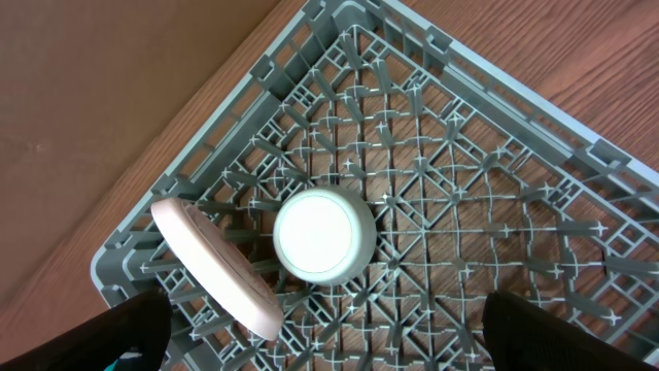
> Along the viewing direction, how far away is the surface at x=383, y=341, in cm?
roughly 40.6 cm
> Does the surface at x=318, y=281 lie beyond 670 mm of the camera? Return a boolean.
false
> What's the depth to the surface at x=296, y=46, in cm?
roughly 41.7 cm
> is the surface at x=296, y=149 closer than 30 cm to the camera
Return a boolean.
false
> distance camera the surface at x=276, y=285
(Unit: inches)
roughly 17.5 in
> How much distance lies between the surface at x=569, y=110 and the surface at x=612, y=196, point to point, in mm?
roughly 109 mm
